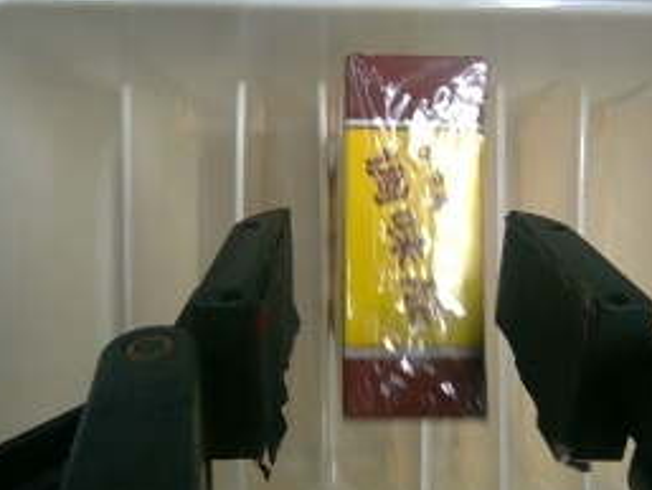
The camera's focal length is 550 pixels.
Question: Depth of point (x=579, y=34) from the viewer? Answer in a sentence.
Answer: It's roughly 13.3 cm from the lens.

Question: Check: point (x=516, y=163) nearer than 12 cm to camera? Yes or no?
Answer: No.

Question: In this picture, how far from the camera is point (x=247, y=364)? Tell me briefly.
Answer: Looks like 7.7 cm.

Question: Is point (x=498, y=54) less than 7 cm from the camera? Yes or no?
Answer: No.

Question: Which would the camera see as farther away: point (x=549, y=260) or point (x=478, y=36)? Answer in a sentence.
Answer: I think point (x=478, y=36).

